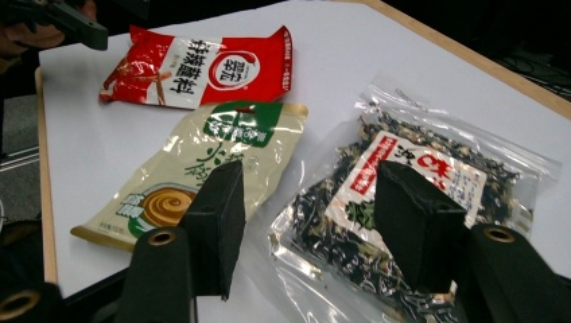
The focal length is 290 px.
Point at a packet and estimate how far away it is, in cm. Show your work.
Position in the image: (177, 72)
Edges: (116, 67), (291, 67)
Size in pixels = 291 - 116 = 175 px
True size ≈ 20.0 cm
Distance = focal length · true size / size in pixels = 290 · 20.0 / 175 = 33.1 cm
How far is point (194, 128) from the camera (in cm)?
29.1
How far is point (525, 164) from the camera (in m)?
0.27
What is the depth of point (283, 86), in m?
0.33
